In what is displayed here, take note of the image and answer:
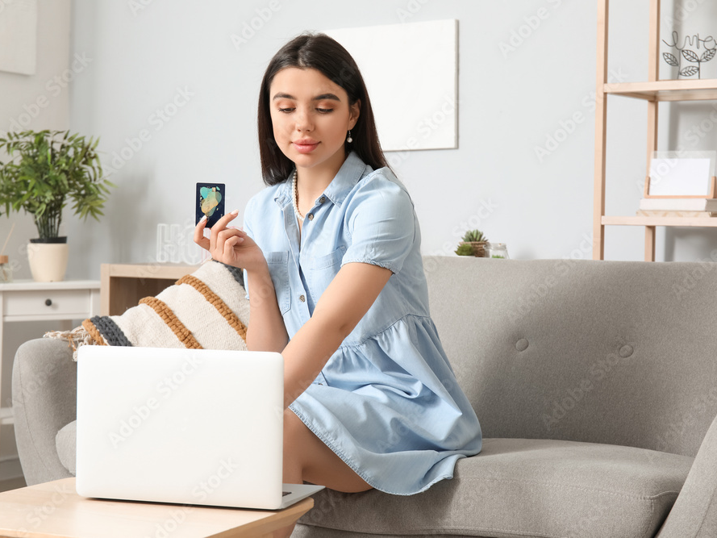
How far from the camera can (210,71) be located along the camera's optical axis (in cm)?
322

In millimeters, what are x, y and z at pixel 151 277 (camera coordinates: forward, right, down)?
(2808, -677, 26)

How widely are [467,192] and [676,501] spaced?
5.00 ft

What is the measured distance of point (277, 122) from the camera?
1454 mm

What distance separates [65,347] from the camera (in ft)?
6.35

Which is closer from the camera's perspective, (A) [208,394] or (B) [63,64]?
(A) [208,394]

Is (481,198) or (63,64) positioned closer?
(481,198)

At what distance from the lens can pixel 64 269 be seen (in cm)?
314

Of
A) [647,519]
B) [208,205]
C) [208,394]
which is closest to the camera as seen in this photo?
[208,394]

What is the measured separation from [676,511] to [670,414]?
455 mm

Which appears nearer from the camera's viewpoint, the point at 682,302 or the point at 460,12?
the point at 682,302

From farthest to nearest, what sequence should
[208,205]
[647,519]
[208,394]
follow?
[208,205] → [647,519] → [208,394]

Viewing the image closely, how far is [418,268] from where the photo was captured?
1534mm

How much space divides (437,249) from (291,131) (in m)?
1.37

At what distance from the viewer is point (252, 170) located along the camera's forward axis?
10.2 feet

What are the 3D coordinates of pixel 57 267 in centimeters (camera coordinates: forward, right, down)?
(310, -109, -1)

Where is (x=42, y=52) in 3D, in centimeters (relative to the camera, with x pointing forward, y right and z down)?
(343, -126, -86)

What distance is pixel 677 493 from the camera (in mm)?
1344

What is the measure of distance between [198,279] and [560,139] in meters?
1.15

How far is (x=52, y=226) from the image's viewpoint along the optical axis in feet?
10.3

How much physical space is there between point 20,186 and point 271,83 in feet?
5.96

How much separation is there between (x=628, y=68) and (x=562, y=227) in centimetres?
48

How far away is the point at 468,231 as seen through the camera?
261 centimetres
